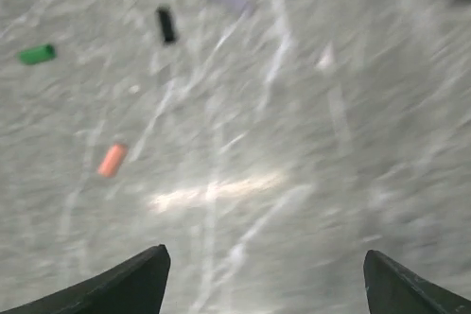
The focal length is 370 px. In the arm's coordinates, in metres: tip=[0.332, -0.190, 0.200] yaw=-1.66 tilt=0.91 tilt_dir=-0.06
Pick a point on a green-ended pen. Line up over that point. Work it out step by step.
Green-ended pen: pixel (41, 54)
Where the gripper would land: (283, 238)
Error right in the picture: about -0.229 m
Error up in the picture: about 0.169 m
Picture right, in the arm's axes = (cos(yaw), sin(yaw)) = (cos(-1.66), sin(-1.66)) = (-0.089, -0.996)
Picture up, in the arm's axes = (-sin(yaw), cos(yaw)) = (0.996, -0.089)
Move = error right * picture right + error up * picture up = -0.229 * (-0.089, -0.996) + 0.169 * (0.996, -0.089) = (0.189, 0.213) m
Goal = tip + move = (0.332, -0.190) + (0.189, 0.213) = (0.521, 0.023) m
Distance to move = sqrt(0.189^2 + 0.213^2) = 0.285 m
Lined up before the move (within 0.02 m)? 0.285 >= 0.02, so no
